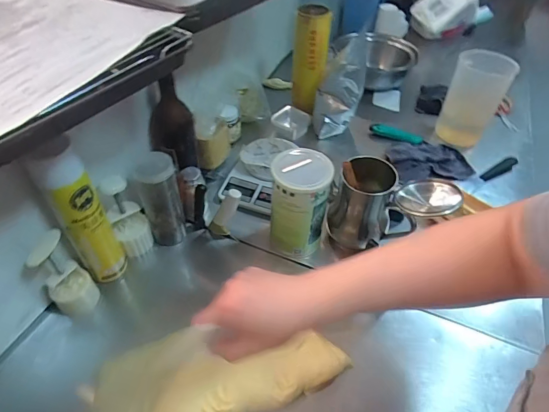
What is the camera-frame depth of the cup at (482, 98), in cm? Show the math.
Edge pixels: (495, 51), (448, 144)
Real size parallel to the image plane ≈ 24.2 cm
Size in the image = √((495 − 448)² + (144 − 51)²) = 104 px
Focal length ≈ 370 px
Distance from the camera = focal length × real size ÷ size in the image = 370 × 24.2 ÷ 104 = 86.1 cm
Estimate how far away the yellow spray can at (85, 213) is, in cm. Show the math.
Edge pixels: (64, 184), (112, 281)
Real size parallel to the image plane ≈ 17.6 cm
Size in the image = √((112 − 64)² + (281 − 184)²) = 108 px
Distance from the camera = focal length × real size ÷ size in the image = 370 × 17.6 ÷ 108 = 60.3 cm
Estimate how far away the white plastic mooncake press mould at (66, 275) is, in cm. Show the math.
Edge pixels: (39, 239), (88, 313)
Real size parallel to the image plane ≈ 14.6 cm
Size in the image = √((88 − 39)² + (313 − 239)²) = 89 px
Distance from the camera = focal length × real size ÷ size in the image = 370 × 14.6 ÷ 89 = 60.7 cm
